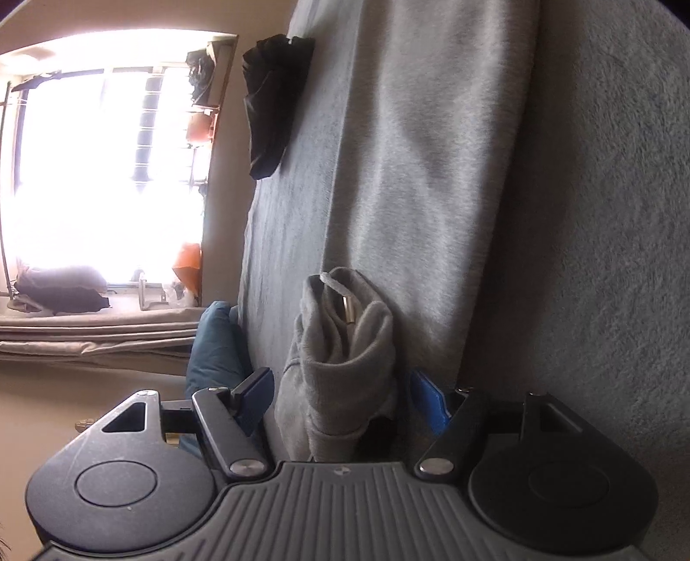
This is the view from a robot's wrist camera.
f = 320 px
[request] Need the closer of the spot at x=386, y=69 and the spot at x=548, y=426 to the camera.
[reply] spot at x=548, y=426
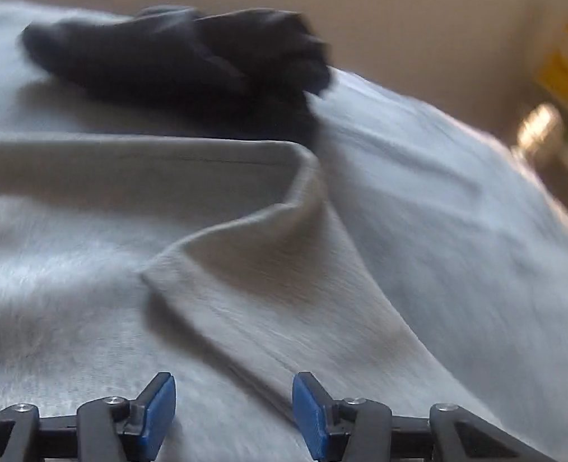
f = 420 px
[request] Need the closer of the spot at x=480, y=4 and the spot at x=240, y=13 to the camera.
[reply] spot at x=240, y=13
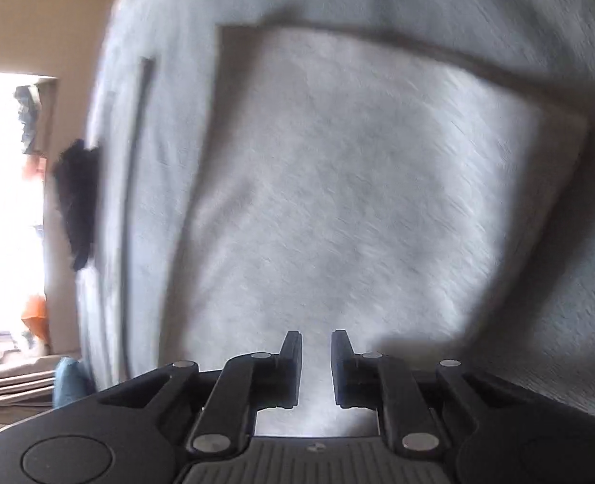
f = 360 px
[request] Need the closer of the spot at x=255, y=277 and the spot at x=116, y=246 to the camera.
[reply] spot at x=255, y=277
